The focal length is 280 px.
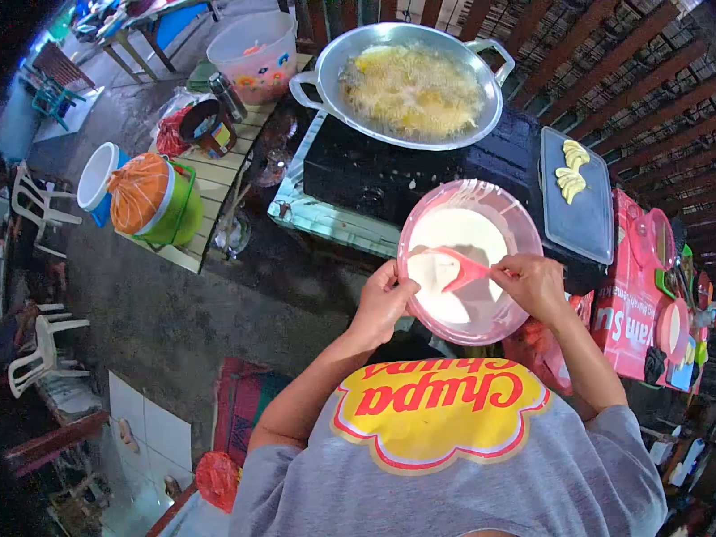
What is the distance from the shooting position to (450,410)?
207 millimetres

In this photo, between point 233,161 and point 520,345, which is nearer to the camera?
point 520,345

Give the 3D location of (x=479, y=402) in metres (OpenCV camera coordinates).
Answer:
(0.107, 0.120, 0.207)

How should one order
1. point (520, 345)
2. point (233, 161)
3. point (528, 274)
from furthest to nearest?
point (233, 161), point (520, 345), point (528, 274)

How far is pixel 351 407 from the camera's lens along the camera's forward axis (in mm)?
231

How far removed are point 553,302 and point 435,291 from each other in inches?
7.09

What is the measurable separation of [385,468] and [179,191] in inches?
29.37

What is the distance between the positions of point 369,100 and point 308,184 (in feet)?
0.64

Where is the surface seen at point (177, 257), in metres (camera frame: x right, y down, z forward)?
(-0.613, -0.041, 0.783)

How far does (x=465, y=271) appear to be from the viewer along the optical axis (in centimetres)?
39.0

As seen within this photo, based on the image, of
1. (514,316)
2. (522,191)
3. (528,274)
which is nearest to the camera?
(528,274)

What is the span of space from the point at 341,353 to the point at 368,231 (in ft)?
0.96

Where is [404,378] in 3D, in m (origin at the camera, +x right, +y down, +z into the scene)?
(0.045, 0.109, 0.254)

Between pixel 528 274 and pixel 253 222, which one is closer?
pixel 528 274

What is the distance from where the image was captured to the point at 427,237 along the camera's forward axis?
17.42 inches

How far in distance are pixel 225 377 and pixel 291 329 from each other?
46.6 cm

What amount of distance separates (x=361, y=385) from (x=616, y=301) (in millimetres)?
755

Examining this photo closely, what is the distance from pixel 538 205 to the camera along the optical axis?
17.87 inches

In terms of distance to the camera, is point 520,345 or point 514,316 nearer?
point 514,316

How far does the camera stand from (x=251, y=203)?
1226mm

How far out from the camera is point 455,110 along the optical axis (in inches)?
15.78

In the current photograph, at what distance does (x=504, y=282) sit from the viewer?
0.33m

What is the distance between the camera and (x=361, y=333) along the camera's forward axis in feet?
1.06
